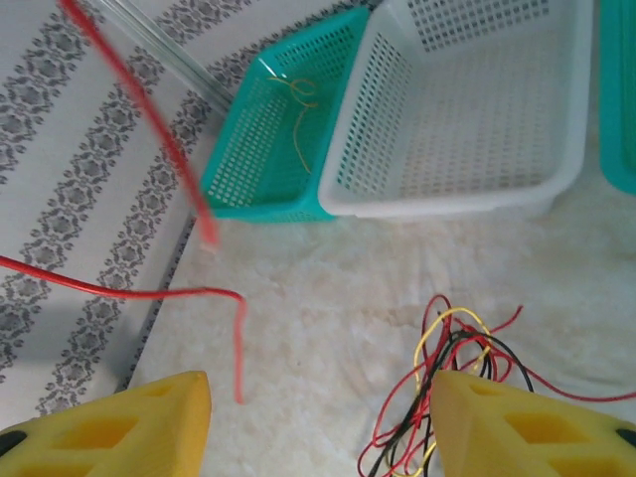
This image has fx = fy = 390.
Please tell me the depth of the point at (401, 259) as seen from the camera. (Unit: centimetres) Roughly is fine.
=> 48 cm.
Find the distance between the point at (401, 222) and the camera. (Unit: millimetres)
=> 505 mm.
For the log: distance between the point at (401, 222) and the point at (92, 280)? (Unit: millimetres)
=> 595 mm.
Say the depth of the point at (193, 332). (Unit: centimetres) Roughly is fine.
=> 67 cm.
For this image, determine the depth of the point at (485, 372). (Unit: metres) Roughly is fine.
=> 0.36 m.
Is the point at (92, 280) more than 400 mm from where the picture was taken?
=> Yes.
